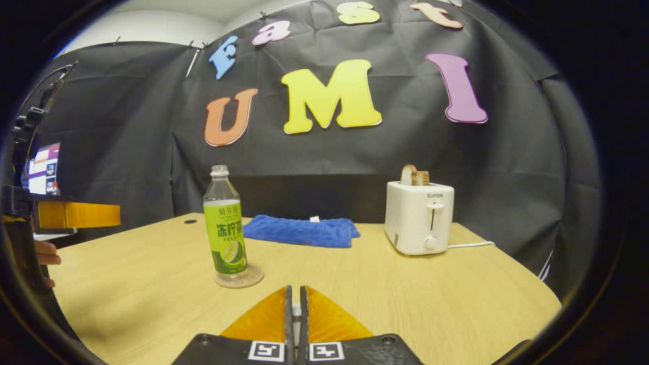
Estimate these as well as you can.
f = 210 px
Q1. Where along the depth axis is point <378, 105>, counting from the camera in m? Tell me briefly.
A1. The depth is 0.599 m.

Q2. how far away is point <382, 224> from the camera in this shot
I need it in m. Tell me briefly.
A2. Roughly 0.624 m from the viewpoint.

Q3. How far back from the lens is point <343, 207> in m? Tell me briefly.
A3. Looks like 0.651 m.

Q4. Judging from the image, how far is point <382, 224> from point <455, 158> in m? Tell me briefly.
A4. They're about 0.343 m apart.

